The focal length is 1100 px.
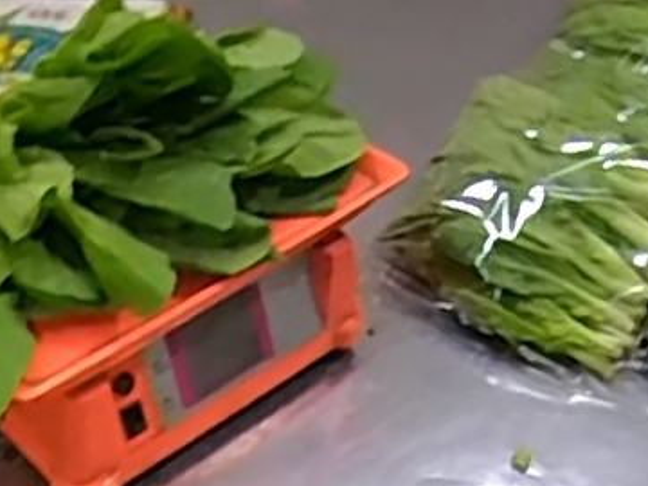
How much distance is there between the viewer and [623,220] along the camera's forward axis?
750 mm

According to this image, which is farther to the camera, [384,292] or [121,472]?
[384,292]

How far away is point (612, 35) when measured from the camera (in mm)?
916

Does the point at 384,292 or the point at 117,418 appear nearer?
the point at 117,418

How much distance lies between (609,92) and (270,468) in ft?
1.283

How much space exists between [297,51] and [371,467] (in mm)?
271

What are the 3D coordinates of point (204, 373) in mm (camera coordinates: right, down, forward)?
(-71, 78, 653)

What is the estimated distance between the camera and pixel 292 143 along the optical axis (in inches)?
25.22

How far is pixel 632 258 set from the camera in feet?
2.439

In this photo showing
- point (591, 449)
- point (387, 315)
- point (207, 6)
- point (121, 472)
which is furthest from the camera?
point (207, 6)

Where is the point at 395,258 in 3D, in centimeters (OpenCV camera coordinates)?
(5.0, 1.1, 78.1)

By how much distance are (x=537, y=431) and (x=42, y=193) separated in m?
0.352

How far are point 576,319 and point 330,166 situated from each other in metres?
0.195

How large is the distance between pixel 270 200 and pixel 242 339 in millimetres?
87

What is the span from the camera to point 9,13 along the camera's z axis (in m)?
1.025

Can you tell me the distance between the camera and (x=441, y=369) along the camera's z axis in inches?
29.34

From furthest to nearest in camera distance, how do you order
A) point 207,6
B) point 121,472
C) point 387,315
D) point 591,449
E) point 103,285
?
point 207,6 > point 387,315 > point 591,449 > point 121,472 > point 103,285

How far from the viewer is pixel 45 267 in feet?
1.835

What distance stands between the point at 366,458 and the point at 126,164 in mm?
233

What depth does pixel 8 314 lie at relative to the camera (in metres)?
0.556

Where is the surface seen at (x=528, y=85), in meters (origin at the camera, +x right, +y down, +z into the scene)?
(0.149, -0.115, 0.808)

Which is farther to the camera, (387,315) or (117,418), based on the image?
(387,315)

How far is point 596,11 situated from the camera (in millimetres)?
943
